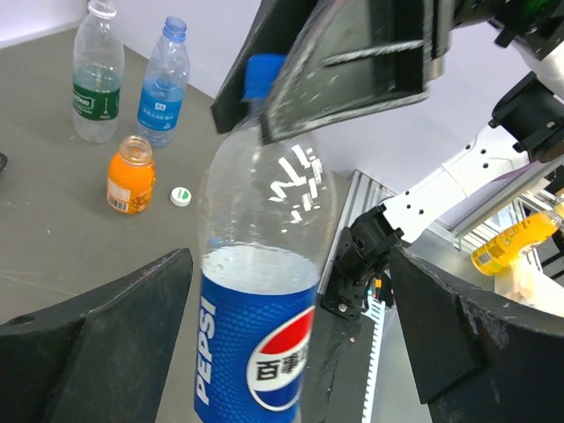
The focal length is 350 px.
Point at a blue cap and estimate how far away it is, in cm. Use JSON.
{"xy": [263, 66], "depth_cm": 13.4}
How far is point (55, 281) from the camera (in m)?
0.416
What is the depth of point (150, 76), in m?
0.533
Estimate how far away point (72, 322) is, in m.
0.073
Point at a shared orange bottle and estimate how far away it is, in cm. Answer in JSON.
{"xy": [132, 176], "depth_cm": 46.3}
